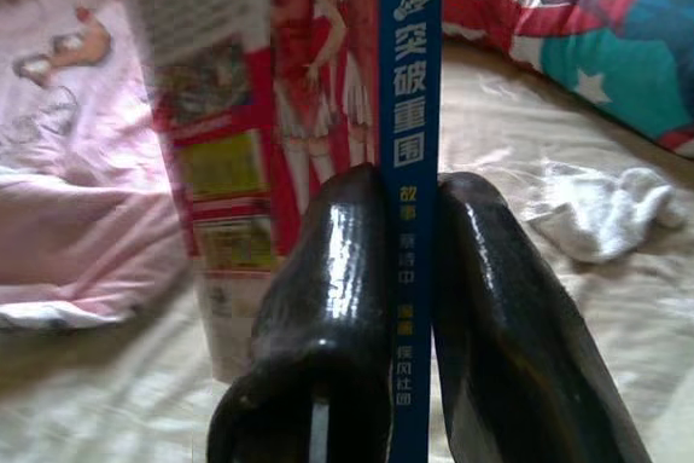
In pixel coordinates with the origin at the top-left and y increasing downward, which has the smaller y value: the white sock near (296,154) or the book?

the book

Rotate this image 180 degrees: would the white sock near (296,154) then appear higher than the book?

yes

